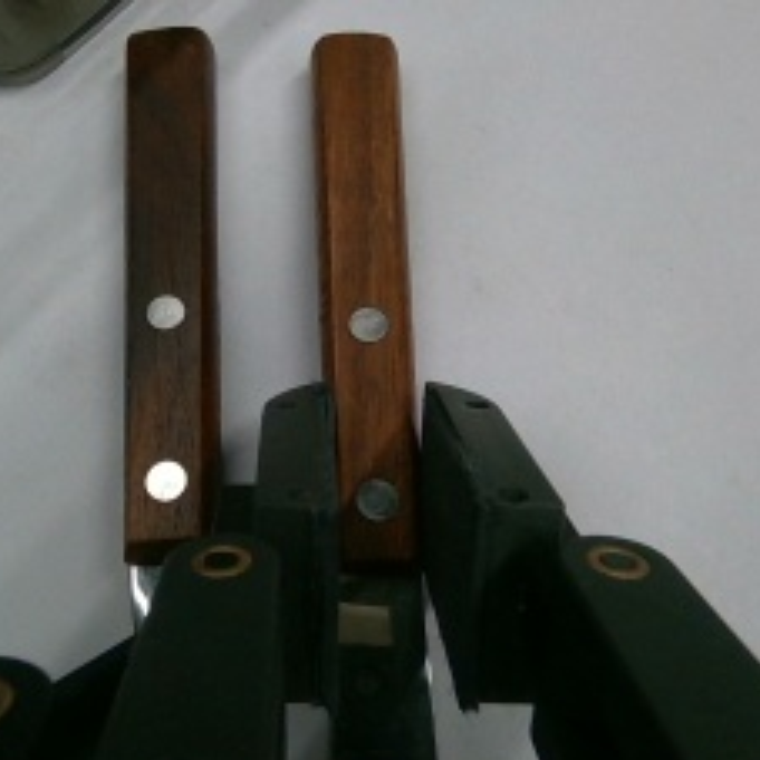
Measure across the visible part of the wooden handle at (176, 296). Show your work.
True span ~ 1.3 cm
Edge pixels: (128, 296), (215, 296)
Span in pixels = 215 - 128 = 87 px
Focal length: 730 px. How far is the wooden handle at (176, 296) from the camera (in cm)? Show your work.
Distance = focal length * true span / span in pixels = 730 * 1.3 / 87 = 10.9 cm
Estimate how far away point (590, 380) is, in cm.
11.8
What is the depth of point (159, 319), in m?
0.111
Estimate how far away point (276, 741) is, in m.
0.049
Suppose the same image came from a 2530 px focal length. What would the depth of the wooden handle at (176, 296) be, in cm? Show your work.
Distance = focal length * true span / span in pixels = 2530 * 1.3 / 87 = 37.8 cm
